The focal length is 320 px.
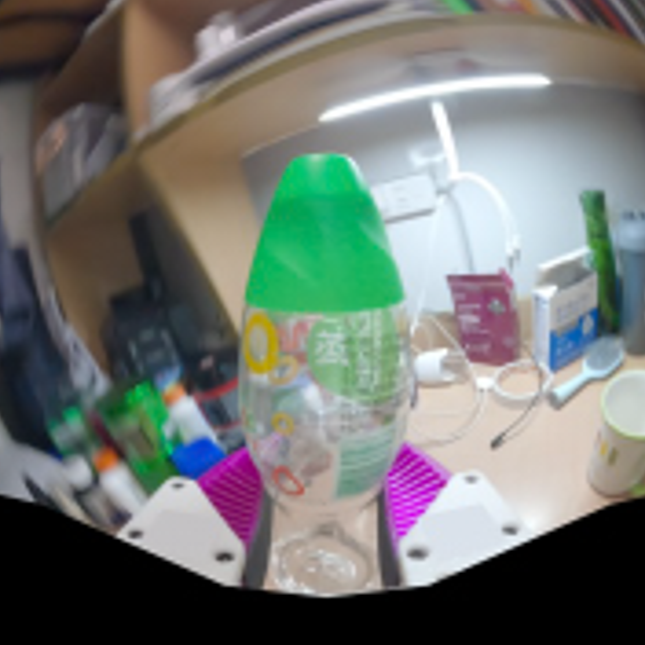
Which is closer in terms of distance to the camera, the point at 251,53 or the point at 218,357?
the point at 251,53

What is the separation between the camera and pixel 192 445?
0.35 m

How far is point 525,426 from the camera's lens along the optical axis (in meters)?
0.32

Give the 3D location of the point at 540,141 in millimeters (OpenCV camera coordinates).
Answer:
(452, -368, 462)

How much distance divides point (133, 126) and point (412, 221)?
1.743 ft

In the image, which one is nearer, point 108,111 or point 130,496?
point 130,496

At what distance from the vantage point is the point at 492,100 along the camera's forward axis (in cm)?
46.2

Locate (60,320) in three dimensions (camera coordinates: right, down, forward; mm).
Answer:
(-534, 5, 485)

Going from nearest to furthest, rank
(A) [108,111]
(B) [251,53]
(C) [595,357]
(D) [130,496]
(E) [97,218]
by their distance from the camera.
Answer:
(B) [251,53] < (D) [130,496] < (C) [595,357] < (A) [108,111] < (E) [97,218]

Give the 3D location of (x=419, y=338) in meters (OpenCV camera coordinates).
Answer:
(0.177, 0.031, 0.567)

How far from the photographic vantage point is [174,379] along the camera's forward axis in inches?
18.43

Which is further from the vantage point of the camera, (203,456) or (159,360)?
(159,360)

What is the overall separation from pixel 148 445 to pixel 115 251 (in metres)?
0.53

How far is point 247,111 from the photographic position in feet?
1.06

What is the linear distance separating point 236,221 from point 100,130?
32.2 cm

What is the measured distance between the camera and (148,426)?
32.9cm

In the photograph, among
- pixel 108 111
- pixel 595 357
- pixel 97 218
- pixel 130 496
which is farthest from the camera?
pixel 97 218

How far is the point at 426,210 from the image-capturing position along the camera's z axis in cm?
59.2

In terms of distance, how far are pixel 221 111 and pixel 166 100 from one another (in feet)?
0.24

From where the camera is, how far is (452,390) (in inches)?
18.03

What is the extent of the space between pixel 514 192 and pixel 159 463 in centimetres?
76.6

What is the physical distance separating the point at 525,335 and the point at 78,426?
77.2 cm

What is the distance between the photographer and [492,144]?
1.648 ft
